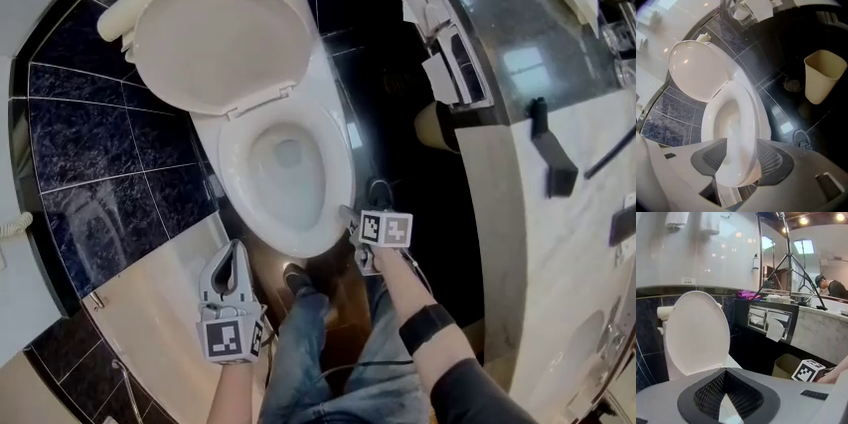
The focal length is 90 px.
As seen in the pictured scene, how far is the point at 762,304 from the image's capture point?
0.59 m

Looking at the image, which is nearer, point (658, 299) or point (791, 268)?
point (658, 299)

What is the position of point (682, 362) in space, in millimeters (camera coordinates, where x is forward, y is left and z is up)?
(333, 286, -224)

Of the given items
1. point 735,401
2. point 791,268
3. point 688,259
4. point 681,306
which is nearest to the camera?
point 735,401

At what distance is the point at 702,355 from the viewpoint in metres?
0.41

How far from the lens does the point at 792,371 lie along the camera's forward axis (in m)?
0.74

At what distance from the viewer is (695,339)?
390mm

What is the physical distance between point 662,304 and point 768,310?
0.69 metres

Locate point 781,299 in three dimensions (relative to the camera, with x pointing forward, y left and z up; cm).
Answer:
(80.6, -37.5, 17.4)

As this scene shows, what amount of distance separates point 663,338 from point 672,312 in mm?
184

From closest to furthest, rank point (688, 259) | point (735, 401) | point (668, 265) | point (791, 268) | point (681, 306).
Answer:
point (735, 401)
point (681, 306)
point (668, 265)
point (688, 259)
point (791, 268)

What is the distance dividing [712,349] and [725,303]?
1.400 ft

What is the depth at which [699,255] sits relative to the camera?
19.89 inches

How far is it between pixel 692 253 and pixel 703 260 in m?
0.10

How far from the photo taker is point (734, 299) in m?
0.79

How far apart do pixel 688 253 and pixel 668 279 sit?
232mm

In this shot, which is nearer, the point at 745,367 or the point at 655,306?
the point at 655,306

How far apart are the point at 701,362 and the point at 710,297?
0.36 m

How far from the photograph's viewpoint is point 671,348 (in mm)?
301

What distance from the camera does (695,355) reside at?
15.05 inches

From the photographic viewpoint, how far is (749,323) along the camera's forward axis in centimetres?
69.5

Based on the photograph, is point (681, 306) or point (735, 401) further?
point (681, 306)

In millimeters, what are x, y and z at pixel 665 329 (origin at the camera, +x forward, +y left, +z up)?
(288, 332, -47)
